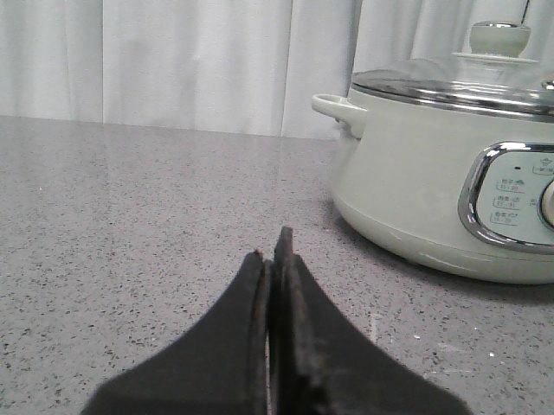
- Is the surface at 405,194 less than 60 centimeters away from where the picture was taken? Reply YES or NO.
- YES.
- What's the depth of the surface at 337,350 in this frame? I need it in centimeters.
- 7.1 centimeters.
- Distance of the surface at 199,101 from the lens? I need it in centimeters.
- 75.5 centimeters.
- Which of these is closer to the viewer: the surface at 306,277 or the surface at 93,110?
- The surface at 306,277.
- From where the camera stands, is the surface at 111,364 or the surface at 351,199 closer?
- The surface at 111,364.
